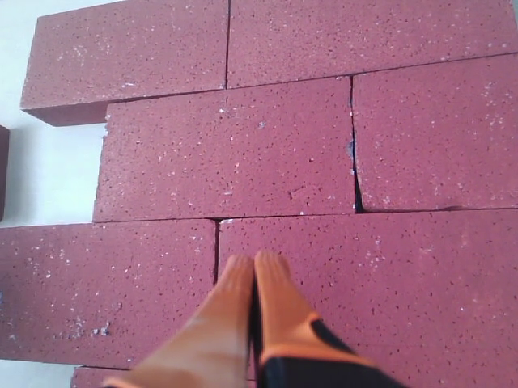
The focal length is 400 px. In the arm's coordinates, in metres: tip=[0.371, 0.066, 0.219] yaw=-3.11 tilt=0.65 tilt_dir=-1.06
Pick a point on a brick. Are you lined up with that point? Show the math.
Brick: pixel (435, 125)
Going straight down, the gripper lands at: (335, 272)
Gap right in the picture ≈ 0.077 m
Gap up in the picture ≈ 0.112 m
Picture right, in the arm's axes = (cos(yaw), sin(yaw)) = (cos(-3.11), sin(-3.11)) = (-1.000, -0.032)
Picture up, in the arm's axes = (-sin(yaw), cos(yaw)) = (0.032, -1.000)
Move = gap right * picture right + gap up * picture up = 0.077 * (-1.000, -0.032) + 0.112 * (0.032, -1.000) = (-0.073, -0.114) m
Goal = tip + move = (0.371, 0.066) + (-0.073, -0.114) = (0.298, -0.048) m
Length of the move = sqrt((-0.073)^2 + (-0.114)^2) = 0.135 m
Lined up (within 0.02 m)? 0.135 >= 0.02, so no
